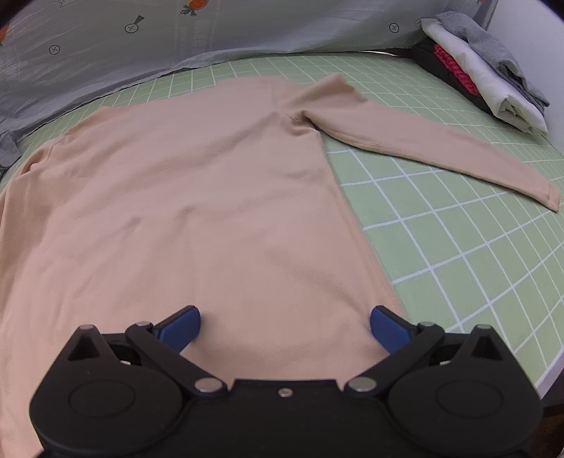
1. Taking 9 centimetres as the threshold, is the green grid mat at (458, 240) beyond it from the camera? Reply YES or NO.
YES
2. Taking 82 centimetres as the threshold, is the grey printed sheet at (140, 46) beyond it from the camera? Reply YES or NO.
NO
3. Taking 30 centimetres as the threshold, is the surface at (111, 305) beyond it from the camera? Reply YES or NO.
NO
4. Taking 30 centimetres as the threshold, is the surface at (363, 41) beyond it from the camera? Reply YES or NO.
YES
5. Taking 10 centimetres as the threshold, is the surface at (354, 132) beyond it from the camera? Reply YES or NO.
YES
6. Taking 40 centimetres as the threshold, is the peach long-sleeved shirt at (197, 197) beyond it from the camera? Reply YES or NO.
NO
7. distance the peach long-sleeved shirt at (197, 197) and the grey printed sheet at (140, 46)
~43.5 centimetres
